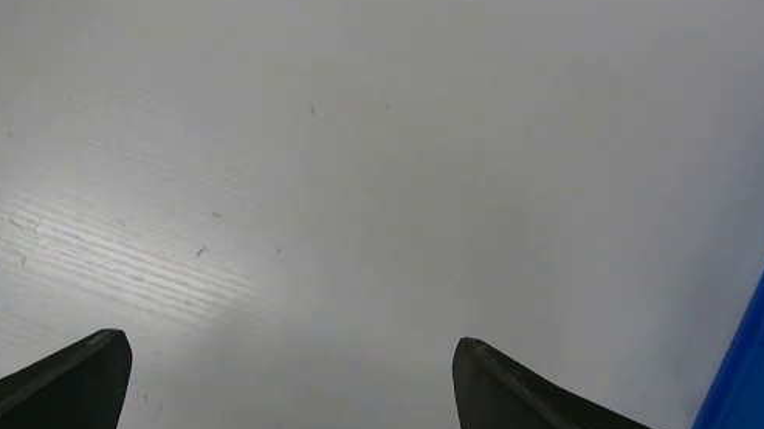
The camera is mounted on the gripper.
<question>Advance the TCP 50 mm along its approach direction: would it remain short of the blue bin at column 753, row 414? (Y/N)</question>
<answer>Y</answer>
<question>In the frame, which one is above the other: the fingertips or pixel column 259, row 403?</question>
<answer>the fingertips</answer>
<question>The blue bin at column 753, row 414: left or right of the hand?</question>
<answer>right</answer>
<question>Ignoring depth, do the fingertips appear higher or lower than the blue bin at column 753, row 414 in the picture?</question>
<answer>higher</answer>
